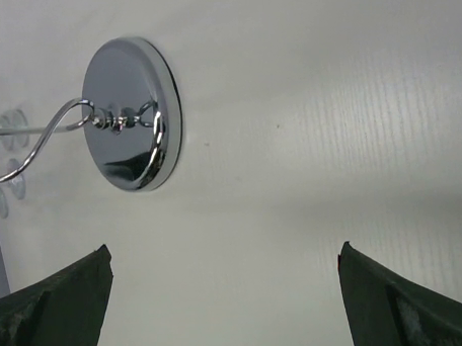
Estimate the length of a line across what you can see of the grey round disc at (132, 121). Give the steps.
Physical span ≈ 13.9 cm
Edge pixels: (128, 39), (137, 190)
Span in pixels = √((137 - 128)² + (190 - 39)²) = 151 px
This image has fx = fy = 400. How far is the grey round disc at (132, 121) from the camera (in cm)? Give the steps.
Distance = focal length · physical span / span in pixels = 400 · 13.9 / 151 = 36.8 cm
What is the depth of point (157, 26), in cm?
34.7
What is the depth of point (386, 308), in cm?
10.1
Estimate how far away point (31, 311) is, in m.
0.093
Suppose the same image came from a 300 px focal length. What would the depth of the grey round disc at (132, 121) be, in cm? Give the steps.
Distance = focal length · physical span / span in pixels = 300 · 13.9 / 151 = 27.6 cm
